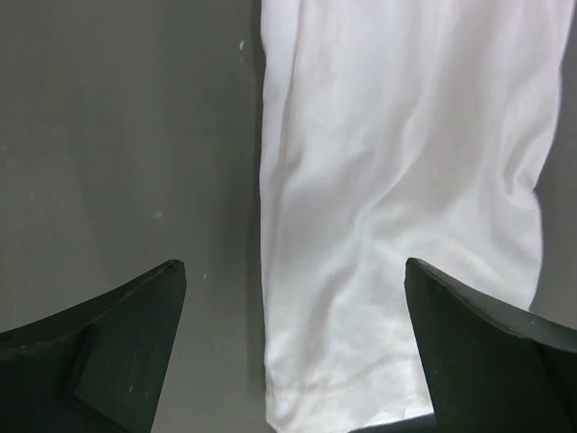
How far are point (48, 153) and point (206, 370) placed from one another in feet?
0.451

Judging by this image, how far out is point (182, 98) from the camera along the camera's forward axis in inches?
7.17

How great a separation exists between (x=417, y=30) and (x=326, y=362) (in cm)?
17.8

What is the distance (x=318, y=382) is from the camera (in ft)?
0.690

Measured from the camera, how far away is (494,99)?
0.191 meters

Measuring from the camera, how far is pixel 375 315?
0.207 meters

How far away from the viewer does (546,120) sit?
0.670ft

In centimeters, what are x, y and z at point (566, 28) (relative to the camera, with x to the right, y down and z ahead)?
(15.3, -10.3, 20.5)

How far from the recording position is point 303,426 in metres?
0.210

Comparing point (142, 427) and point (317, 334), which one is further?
point (317, 334)

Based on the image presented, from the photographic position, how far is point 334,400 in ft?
0.703

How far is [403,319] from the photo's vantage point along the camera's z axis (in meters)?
0.212

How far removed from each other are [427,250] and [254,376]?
121 mm

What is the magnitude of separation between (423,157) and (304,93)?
0.067 metres

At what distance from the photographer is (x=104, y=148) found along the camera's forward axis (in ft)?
0.588

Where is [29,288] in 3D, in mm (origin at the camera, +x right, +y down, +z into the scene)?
(-127, 35, 184)

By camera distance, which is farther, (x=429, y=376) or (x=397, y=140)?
(x=397, y=140)

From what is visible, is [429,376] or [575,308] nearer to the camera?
[429,376]

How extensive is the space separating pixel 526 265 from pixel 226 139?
0.188 metres

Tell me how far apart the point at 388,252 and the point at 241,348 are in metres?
0.097

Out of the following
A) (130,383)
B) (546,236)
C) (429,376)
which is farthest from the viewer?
(546,236)

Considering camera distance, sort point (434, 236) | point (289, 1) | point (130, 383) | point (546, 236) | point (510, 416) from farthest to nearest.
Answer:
point (546, 236), point (434, 236), point (289, 1), point (130, 383), point (510, 416)

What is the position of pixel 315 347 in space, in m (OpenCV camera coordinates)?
(0.015, 0.071, 0.205)
